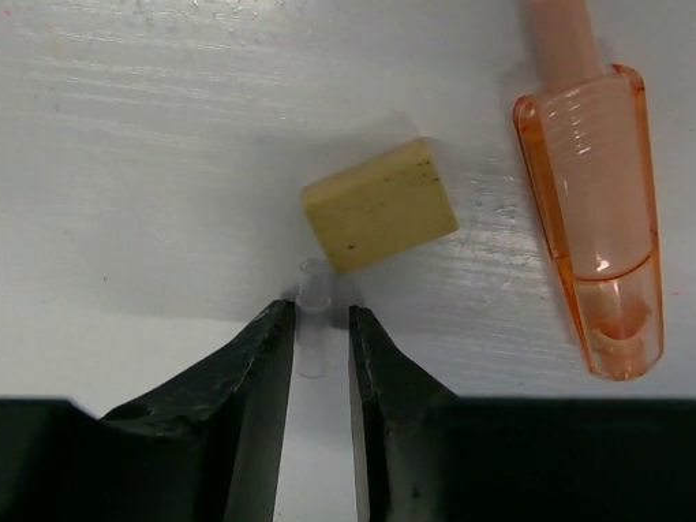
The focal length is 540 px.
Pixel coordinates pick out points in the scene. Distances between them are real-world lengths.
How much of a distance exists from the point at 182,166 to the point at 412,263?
6.4cm

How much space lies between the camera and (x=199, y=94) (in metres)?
0.12

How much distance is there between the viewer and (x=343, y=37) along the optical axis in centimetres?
11.8

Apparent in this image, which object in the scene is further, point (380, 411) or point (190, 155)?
point (190, 155)

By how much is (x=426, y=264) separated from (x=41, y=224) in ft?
0.33

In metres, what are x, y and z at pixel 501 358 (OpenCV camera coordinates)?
(0.044, 0.028, 0.156)

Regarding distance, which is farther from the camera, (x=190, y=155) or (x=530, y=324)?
(x=530, y=324)

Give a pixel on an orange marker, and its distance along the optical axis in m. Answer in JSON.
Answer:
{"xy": [590, 197], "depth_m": 0.122}

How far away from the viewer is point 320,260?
0.467 ft

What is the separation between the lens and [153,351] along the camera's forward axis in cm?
15.6

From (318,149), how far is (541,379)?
94mm

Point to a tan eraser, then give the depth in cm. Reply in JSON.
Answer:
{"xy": [381, 204], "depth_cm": 12.4}

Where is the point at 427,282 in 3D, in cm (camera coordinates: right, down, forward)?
(2.1, 0.6, 14.5)

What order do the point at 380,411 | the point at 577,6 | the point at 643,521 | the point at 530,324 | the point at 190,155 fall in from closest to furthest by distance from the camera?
1. the point at 643,521
2. the point at 380,411
3. the point at 577,6
4. the point at 190,155
5. the point at 530,324

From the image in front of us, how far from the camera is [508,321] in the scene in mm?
150

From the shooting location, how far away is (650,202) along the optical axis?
4.86 inches

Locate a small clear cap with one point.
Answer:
(313,313)

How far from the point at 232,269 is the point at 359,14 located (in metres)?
0.07

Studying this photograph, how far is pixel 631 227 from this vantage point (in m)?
0.12

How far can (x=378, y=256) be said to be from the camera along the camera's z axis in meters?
0.13
